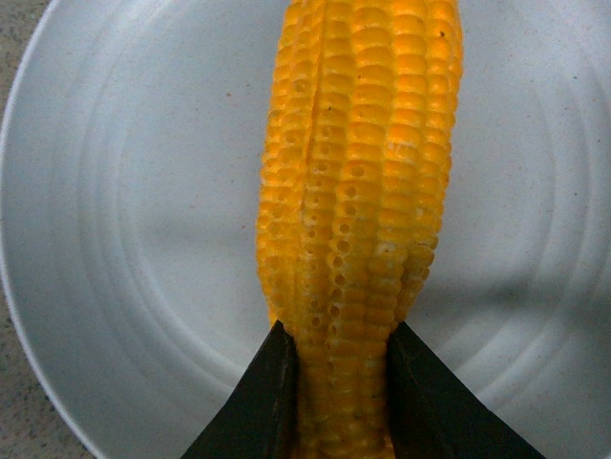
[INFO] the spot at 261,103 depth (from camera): 0.133 m
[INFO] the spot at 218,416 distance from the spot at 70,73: 0.133 m
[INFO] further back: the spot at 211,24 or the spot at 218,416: the spot at 211,24
